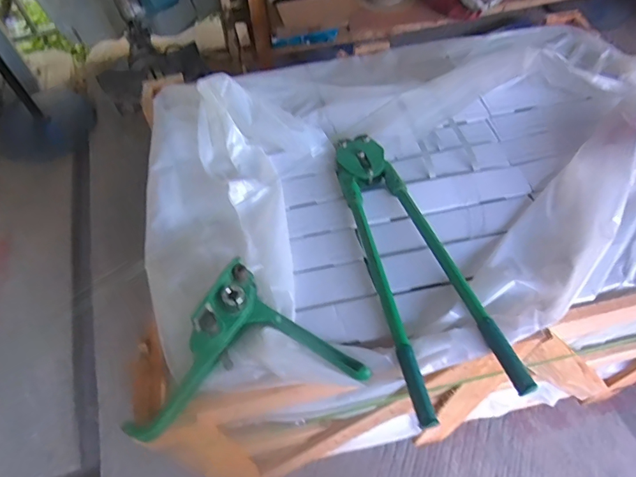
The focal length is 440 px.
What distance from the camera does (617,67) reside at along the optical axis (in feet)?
3.352

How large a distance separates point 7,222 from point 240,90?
4.557ft

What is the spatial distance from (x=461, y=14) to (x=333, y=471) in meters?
2.029

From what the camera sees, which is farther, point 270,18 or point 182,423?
point 270,18

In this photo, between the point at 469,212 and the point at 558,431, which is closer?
the point at 469,212

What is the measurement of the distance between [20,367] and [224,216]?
1.123 meters

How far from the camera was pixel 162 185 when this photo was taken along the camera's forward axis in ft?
2.625

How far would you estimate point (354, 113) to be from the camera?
3.058ft

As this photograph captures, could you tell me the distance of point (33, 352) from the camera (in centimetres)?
147.2

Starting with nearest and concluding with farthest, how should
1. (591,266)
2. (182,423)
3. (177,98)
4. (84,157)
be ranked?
(182,423)
(591,266)
(177,98)
(84,157)

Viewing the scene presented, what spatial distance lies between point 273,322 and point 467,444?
96.7cm

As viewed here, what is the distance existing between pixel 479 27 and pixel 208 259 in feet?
6.647

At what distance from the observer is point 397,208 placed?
0.773 meters

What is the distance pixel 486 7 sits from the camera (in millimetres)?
1970

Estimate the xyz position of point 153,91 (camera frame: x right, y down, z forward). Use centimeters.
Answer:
(-37.6, -33.6, 101.0)

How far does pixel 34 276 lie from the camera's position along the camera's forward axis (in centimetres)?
162.9

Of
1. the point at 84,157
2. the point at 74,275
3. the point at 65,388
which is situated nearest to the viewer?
the point at 65,388

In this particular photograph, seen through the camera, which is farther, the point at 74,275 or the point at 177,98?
the point at 74,275

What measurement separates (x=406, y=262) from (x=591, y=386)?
0.706 metres

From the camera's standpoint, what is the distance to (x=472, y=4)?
194.7cm

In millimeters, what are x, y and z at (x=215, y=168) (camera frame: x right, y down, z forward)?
(-193, -133, 832)

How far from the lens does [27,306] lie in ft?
5.098

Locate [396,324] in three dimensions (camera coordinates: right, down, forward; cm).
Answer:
(11.2, 12.3, 63.0)
